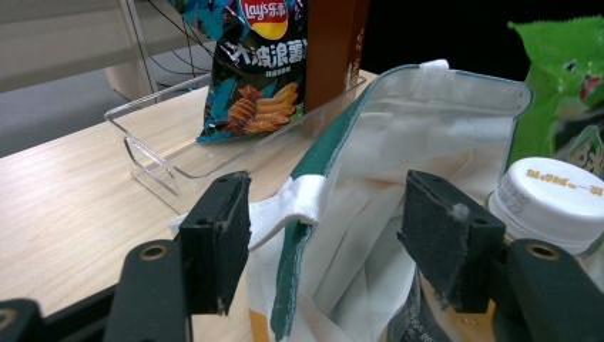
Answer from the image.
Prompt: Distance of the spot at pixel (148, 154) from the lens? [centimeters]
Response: 26 centimetres

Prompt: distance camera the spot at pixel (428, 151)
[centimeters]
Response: 27 centimetres

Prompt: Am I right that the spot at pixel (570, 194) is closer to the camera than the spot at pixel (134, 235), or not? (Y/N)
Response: Y

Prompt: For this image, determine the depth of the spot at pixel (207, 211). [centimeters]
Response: 8 centimetres

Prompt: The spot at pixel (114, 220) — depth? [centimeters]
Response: 29 centimetres

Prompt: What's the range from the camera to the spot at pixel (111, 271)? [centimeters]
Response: 25 centimetres

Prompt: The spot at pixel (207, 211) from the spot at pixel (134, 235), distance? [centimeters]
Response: 24 centimetres

